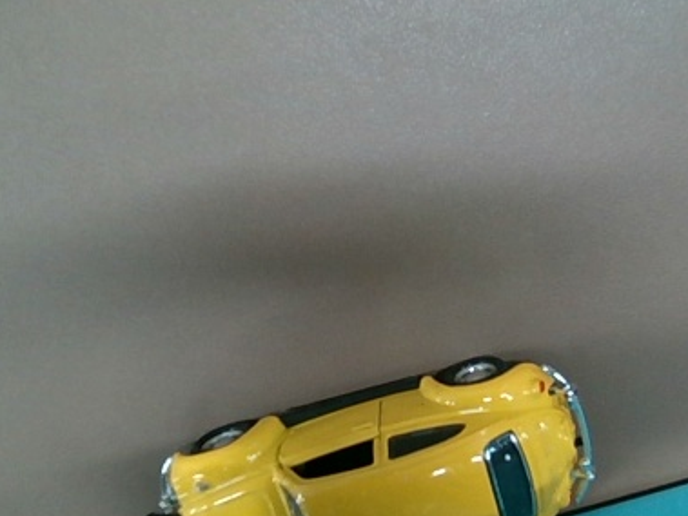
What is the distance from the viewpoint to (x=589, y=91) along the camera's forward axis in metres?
0.170

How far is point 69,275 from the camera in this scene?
0.191 metres

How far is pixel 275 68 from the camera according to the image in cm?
17.6

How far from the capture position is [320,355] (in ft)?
0.622

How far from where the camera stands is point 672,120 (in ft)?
0.556

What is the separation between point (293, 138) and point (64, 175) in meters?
0.058

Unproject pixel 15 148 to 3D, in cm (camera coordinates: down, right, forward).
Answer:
(-2.7, -8.0, 18.6)

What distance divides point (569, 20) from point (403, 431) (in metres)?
0.108

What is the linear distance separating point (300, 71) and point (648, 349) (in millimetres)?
116

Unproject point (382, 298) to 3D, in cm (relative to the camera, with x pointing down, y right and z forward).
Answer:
(1.1, 1.0, 18.5)

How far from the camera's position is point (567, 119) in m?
0.172

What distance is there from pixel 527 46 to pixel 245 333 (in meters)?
0.103

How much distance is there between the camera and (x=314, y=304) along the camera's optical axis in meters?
0.187

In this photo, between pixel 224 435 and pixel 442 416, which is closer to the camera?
pixel 442 416

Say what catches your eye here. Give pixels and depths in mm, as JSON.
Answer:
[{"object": "car", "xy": [387, 500], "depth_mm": 159}]

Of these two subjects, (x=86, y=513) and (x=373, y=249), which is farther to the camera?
(x=86, y=513)

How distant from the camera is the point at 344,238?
18.3 centimetres

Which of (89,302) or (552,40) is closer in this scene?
(552,40)
